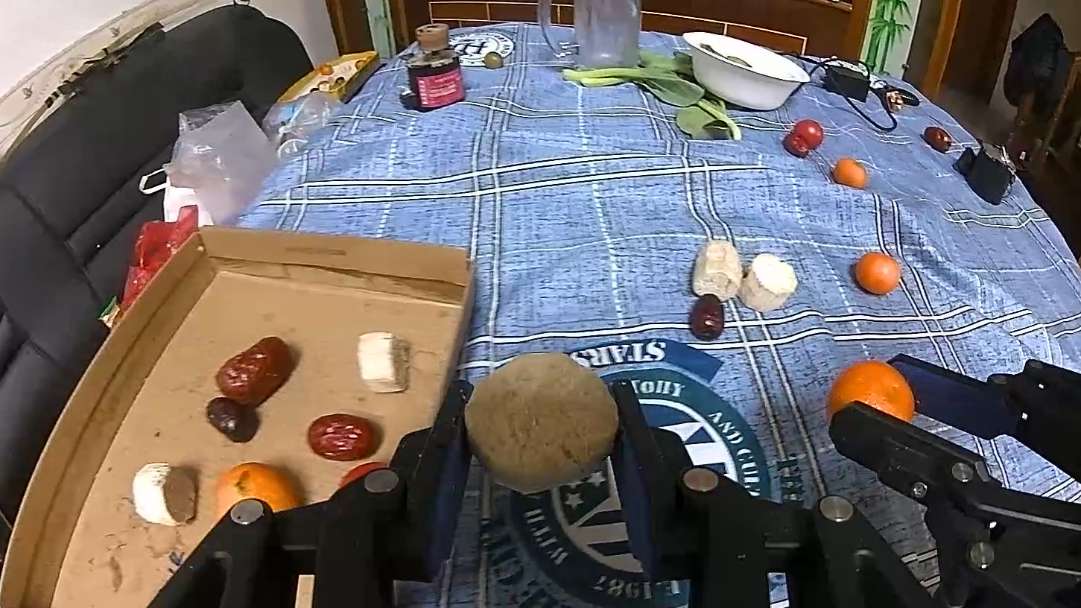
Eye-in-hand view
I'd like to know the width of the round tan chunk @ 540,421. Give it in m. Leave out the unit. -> 0.033
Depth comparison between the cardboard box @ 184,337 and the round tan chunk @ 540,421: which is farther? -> cardboard box
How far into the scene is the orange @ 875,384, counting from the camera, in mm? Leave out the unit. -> 115
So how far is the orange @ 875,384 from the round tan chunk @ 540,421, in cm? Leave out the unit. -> 10.9
